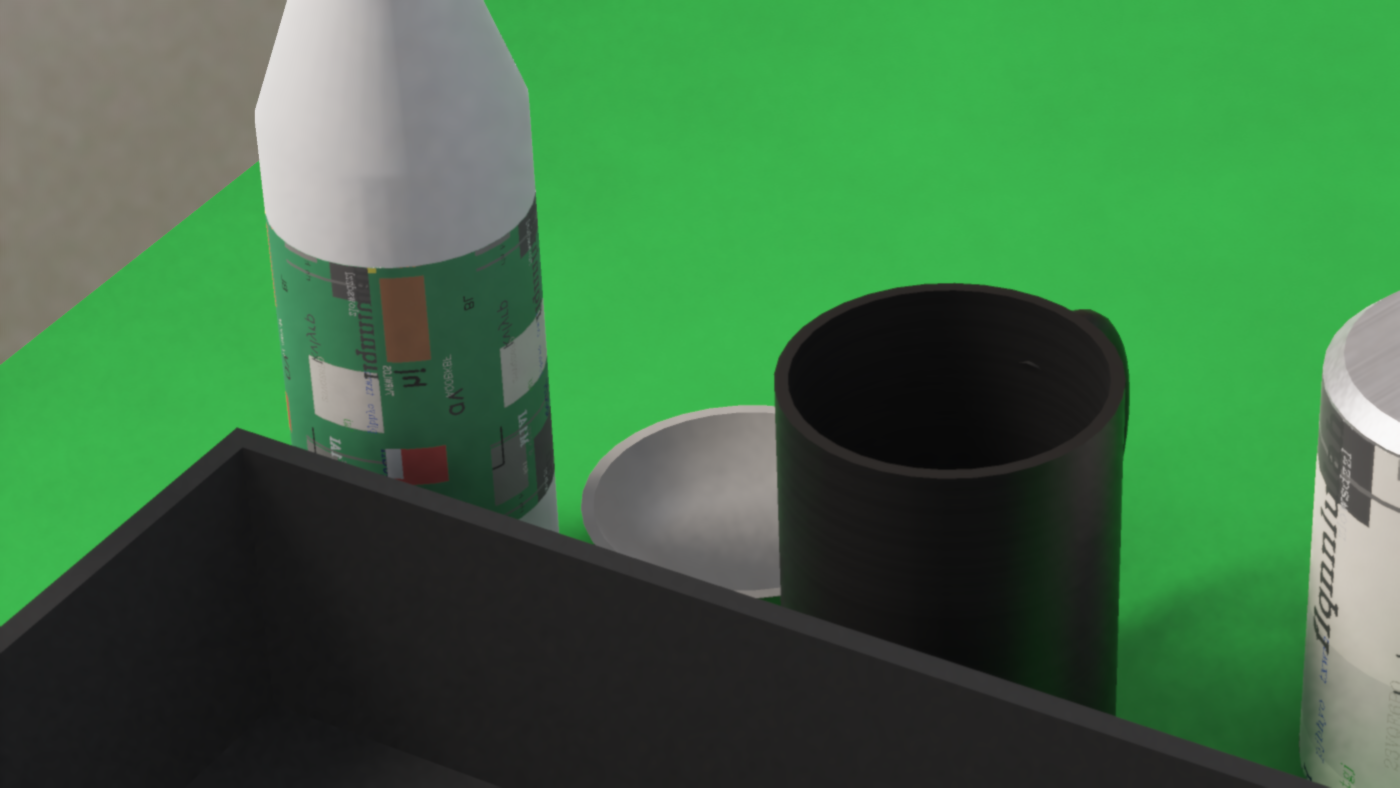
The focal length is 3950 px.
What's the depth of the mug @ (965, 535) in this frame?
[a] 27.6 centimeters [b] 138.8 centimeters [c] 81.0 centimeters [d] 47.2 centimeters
[c]
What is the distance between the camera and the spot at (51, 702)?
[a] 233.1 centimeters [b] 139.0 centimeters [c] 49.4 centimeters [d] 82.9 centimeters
[d]
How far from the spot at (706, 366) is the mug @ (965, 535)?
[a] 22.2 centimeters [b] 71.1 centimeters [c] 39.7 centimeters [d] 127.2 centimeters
[a]
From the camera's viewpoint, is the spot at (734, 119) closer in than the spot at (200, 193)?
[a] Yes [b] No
[a]
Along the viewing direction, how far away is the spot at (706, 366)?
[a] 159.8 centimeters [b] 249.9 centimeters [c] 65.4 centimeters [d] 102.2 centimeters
[d]
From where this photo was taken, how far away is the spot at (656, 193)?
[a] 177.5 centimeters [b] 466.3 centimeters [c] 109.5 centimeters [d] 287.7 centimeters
[c]
